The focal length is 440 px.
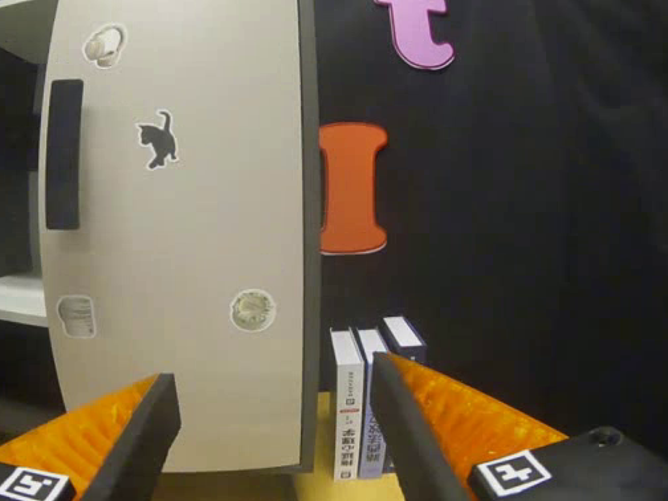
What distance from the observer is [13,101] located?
21.71 inches

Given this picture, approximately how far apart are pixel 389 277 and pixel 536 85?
0.67 m

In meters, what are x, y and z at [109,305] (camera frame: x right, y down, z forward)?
(-0.230, 0.073, 0.396)

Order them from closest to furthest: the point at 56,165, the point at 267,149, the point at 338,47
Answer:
the point at 56,165
the point at 267,149
the point at 338,47

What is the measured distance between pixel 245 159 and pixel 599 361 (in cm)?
100.1

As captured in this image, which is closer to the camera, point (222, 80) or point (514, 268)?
point (222, 80)

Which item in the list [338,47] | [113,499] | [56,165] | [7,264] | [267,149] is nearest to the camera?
[113,499]

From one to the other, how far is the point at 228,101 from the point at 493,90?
2.583 feet

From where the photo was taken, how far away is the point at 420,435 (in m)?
0.11

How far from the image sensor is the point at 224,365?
1.407 feet

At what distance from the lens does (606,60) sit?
0.78 metres

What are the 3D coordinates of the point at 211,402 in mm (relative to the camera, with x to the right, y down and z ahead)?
(-127, 196, 432)

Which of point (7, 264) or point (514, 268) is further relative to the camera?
point (514, 268)

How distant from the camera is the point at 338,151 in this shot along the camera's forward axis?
90.4 cm

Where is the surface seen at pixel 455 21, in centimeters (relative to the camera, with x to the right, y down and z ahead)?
(33.9, -63.7, 90.6)

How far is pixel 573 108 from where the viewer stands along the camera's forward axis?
2.963 ft

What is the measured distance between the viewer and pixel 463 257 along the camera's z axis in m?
0.97

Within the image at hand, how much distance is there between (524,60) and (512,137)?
0.801 ft

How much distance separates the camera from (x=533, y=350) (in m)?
1.01

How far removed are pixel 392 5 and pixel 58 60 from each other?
842 mm

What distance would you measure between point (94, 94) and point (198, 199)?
0.569 feet

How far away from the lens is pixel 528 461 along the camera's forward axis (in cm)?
7.9

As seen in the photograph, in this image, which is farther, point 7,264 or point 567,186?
point 567,186
